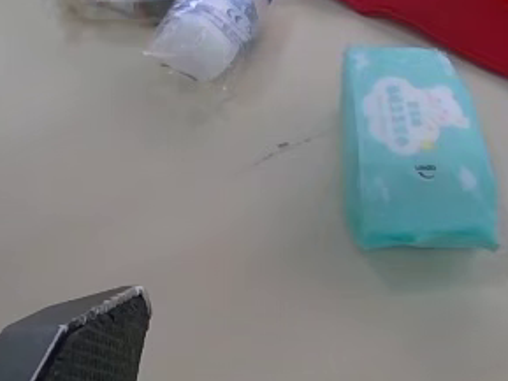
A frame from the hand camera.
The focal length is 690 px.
What's the range from the camera to the teal packet near (419, 176)? Use a full sentence.
The teal packet near (419, 176) sits 8.2 inches from the camera.
is the teal packet near (419, 176) over 0.9 inches wide
Yes.
